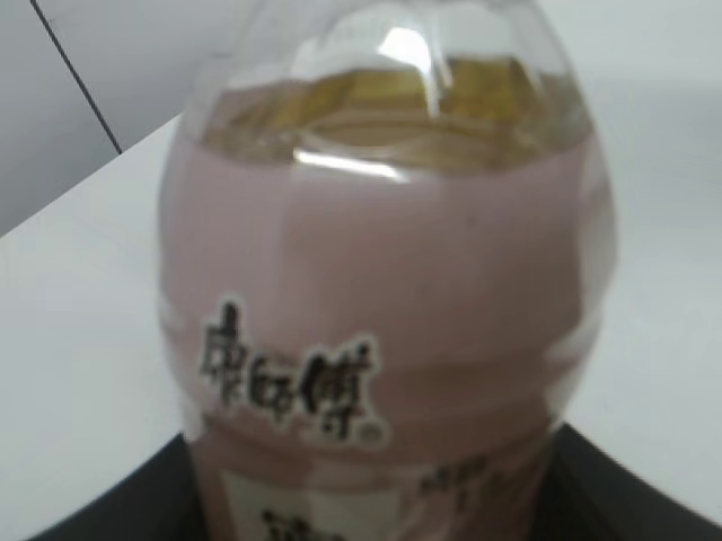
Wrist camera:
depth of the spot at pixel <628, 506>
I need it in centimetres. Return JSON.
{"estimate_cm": 7.2}
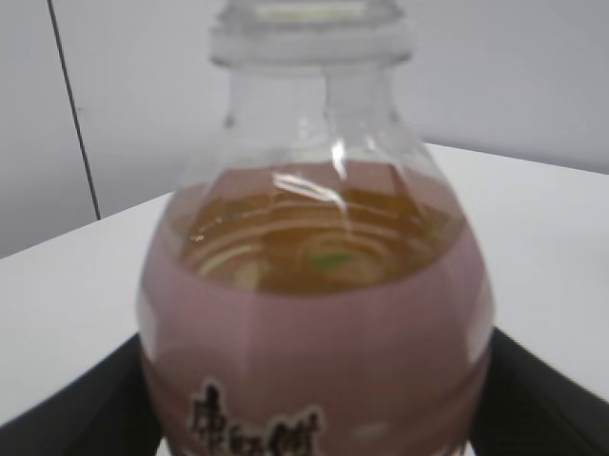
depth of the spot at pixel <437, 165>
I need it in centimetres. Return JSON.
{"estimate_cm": 56.3}
